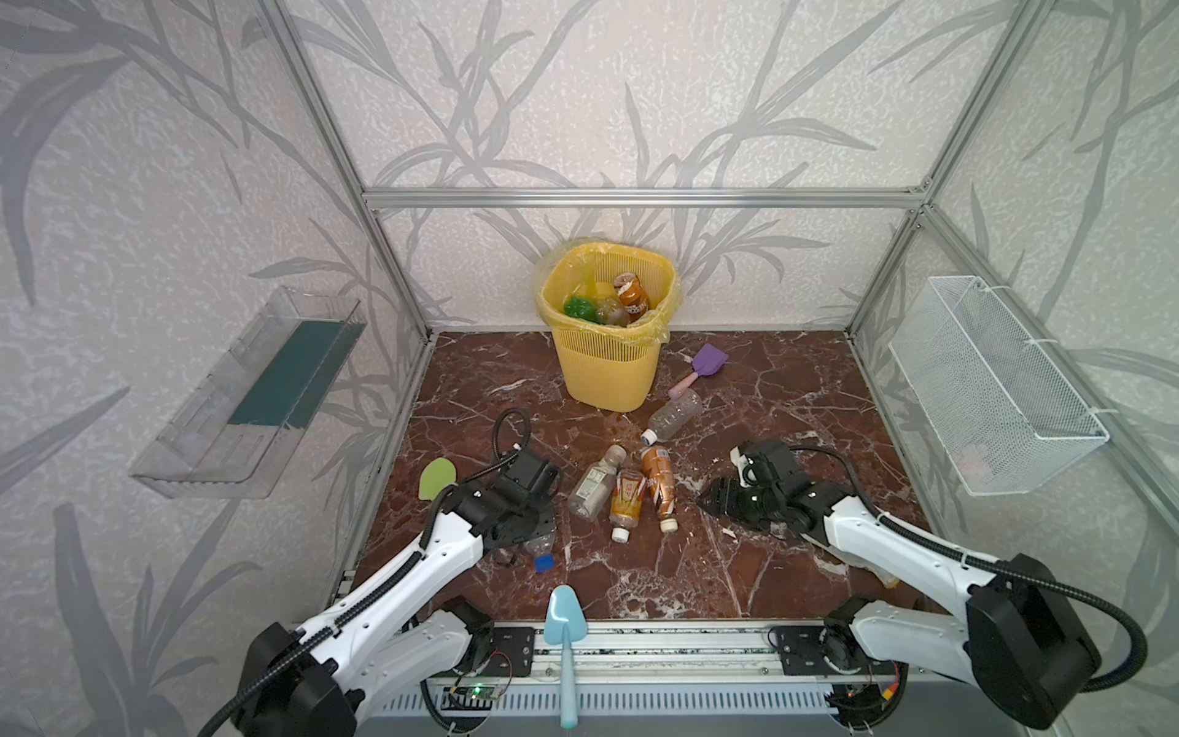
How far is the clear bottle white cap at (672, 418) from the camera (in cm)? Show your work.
Real span ≈ 16.7 cm
Edge pixels: (640, 435), (703, 402)
Span in the image = √((703 - 640)² + (435 - 402)²) = 71 px
Focal length ≈ 450 px
Depth = focal length × real span / span in the image = 450 × 16.7 / 71 = 105.8 cm
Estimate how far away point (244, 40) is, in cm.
69.5
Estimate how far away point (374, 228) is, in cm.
100.1
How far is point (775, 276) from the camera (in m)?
1.174
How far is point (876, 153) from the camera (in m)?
0.924
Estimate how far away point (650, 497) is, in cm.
90.5
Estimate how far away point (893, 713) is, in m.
0.695
